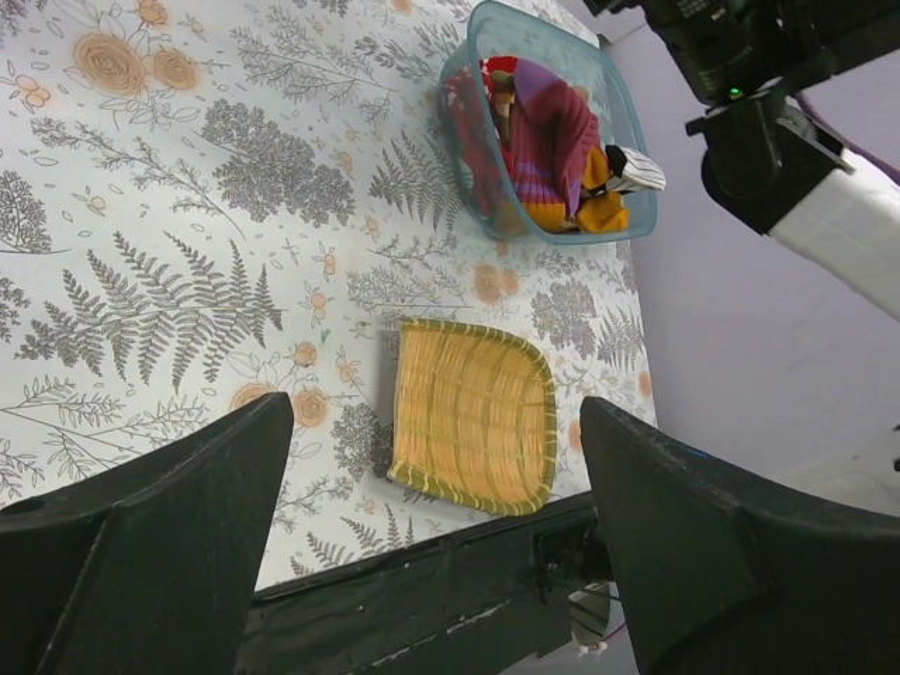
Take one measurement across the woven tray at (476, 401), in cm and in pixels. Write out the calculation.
Real size: about 15.8 cm
Opposite edges: (469, 506), (483, 327)
Apparent size = sqrt((483 - 469)^2 + (506 - 327)^2) = 180 px
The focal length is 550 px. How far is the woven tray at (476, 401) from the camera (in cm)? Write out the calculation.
Distance = focal length * real size / apparent size = 550 * 15.8 / 180 = 48.3 cm
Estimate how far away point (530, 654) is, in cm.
52.9
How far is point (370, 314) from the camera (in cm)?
45.7
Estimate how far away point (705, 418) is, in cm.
81.0
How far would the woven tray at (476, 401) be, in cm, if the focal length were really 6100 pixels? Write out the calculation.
Distance = focal length * real size / apparent size = 6100 * 15.8 / 180 = 535.4 cm
